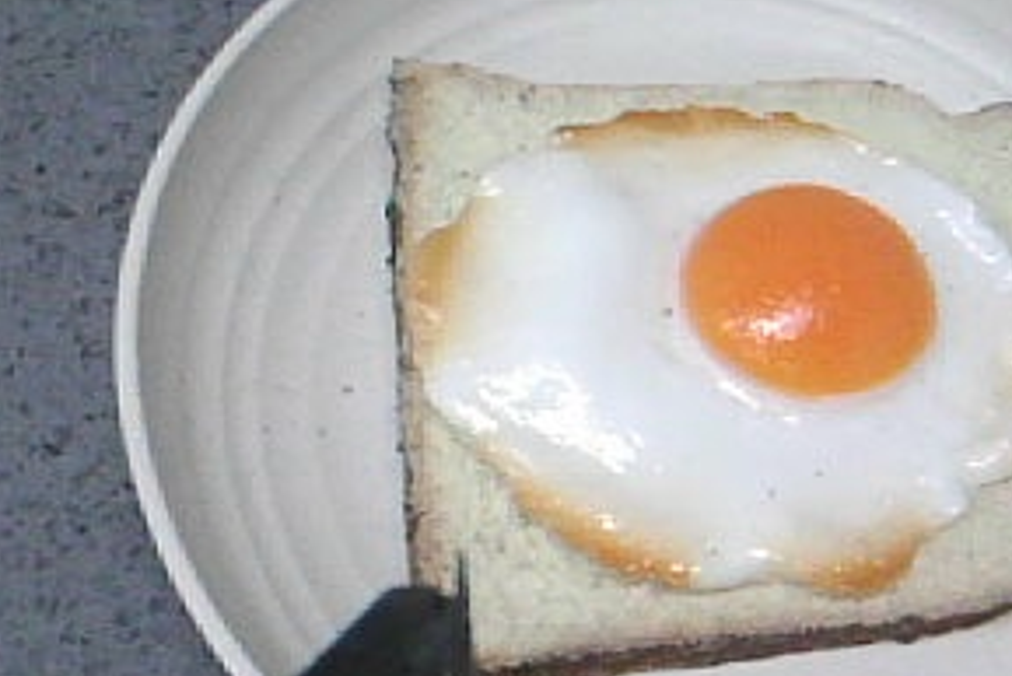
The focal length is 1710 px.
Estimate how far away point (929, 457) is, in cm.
27.1
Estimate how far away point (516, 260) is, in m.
0.268
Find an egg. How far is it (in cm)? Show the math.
Position in the image: (737, 345)
Opposite edges: (555, 138), (919, 545)
Apparent size = √((919 - 555)² + (545 - 138)²) = 546 px
True size ≈ 8.9 cm
Distance = focal length × true size / apparent size = 1710 × 8.9 / 546 = 27.9 cm
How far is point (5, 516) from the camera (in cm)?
25.9
